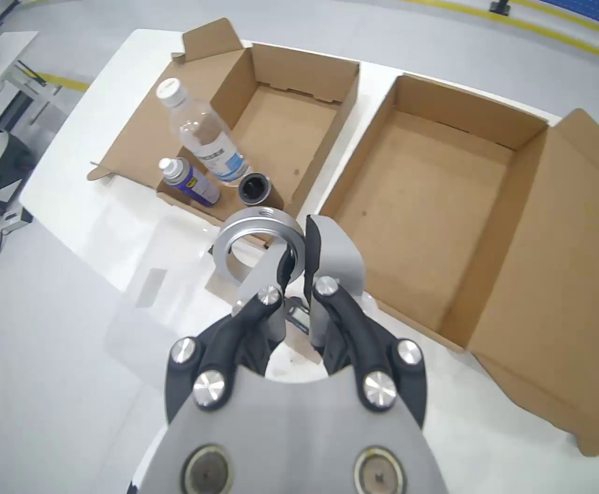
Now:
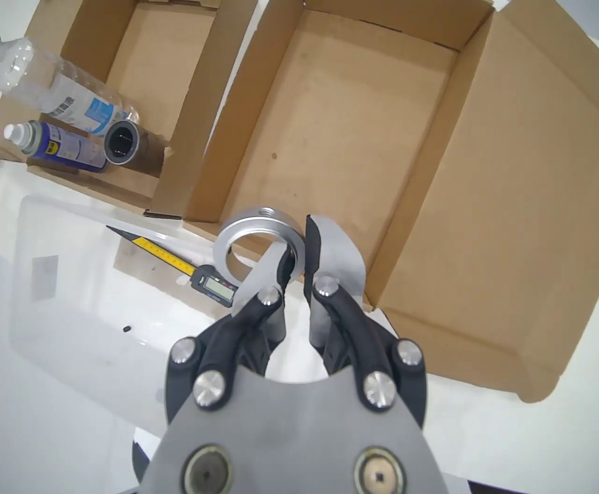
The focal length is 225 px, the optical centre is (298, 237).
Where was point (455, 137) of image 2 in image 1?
[525, 215]
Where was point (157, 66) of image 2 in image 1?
[272, 135]
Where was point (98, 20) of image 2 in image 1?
[232, 94]
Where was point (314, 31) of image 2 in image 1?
[401, 126]
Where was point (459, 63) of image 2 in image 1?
[517, 160]
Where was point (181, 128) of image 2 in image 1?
[302, 184]
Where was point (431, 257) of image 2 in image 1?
[510, 308]
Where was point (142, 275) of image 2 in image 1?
[230, 299]
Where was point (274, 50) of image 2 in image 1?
[373, 137]
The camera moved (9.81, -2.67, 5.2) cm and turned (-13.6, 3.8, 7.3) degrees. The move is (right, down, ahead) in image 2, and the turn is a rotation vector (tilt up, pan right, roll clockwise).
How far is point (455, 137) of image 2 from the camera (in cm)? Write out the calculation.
In image 1: (525, 215)
Lens distortion: too large to triangulate
Depth ≈ 19.2 cm
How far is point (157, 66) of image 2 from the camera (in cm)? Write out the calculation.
In image 1: (272, 135)
Lens distortion: too large to triangulate
Depth ≈ 30.1 cm
